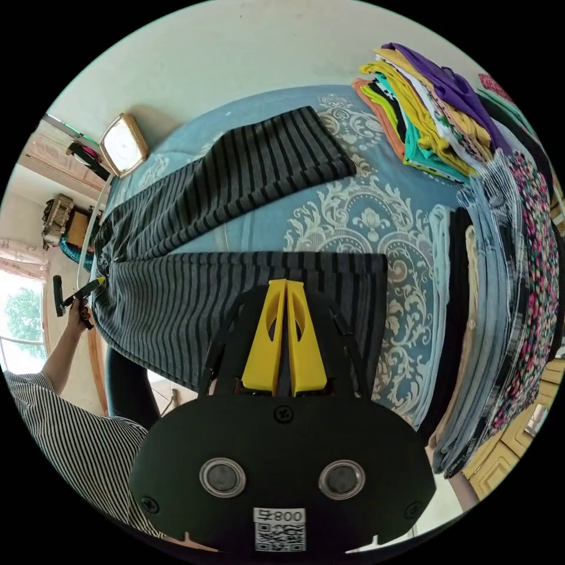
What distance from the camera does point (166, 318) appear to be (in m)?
0.302

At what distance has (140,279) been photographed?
0.339 m

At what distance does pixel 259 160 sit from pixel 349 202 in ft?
0.708

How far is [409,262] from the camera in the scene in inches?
8.34

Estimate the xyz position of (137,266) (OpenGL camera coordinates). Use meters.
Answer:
(-0.375, 0.058, -0.332)

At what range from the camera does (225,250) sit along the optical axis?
297 millimetres

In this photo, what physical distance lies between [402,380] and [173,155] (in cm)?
91.2

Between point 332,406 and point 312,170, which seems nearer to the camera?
point 332,406

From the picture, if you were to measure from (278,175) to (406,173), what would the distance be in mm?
258

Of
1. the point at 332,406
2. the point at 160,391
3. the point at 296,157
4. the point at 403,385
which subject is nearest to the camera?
the point at 332,406

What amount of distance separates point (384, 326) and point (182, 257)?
382 mm

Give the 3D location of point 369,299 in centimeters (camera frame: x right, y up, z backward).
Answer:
(12.1, -1.5, -20.9)

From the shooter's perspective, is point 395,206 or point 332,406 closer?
point 332,406

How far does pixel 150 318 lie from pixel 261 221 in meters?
0.339

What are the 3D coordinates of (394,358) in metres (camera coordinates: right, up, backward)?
(0.170, -0.104, -0.202)

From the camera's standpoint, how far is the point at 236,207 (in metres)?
0.284

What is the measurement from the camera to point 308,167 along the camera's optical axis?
258 mm

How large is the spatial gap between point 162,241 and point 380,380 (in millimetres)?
528

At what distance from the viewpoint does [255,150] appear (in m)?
0.303

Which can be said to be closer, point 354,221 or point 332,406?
point 332,406

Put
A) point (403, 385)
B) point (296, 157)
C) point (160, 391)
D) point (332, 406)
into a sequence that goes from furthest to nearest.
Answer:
point (160, 391)
point (296, 157)
point (403, 385)
point (332, 406)

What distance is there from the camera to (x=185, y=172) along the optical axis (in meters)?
0.371

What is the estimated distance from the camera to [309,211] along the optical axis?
0.262 m
